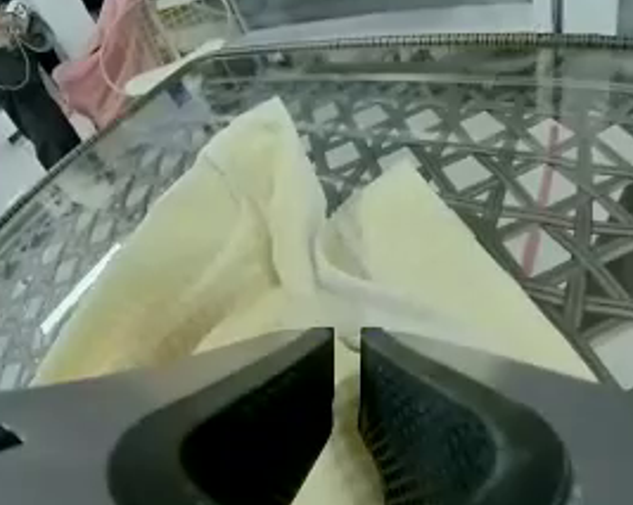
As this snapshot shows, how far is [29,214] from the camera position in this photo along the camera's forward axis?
0.339 meters

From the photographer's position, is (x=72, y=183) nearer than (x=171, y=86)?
Yes

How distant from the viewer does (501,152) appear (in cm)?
17.9

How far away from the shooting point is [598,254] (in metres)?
0.132

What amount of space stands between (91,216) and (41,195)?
129 millimetres

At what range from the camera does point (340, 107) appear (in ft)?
0.855

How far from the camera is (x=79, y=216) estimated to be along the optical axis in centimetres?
30.1

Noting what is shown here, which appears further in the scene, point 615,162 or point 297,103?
point 297,103

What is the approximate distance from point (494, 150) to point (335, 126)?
0.115 m

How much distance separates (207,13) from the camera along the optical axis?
1.894 meters

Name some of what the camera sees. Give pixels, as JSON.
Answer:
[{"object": "pants", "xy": [271, 226]}]

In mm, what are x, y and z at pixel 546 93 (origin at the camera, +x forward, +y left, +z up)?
(186, -149, 96)

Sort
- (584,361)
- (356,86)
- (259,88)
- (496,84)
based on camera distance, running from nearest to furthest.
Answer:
(584,361), (496,84), (356,86), (259,88)

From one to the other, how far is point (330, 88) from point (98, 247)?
22.9 centimetres

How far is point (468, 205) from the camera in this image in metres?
0.172

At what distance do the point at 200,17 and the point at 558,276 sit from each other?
244.0 centimetres

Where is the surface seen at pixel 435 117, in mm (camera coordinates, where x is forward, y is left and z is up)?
(215, -79, 87)

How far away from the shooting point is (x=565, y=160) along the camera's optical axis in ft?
0.523
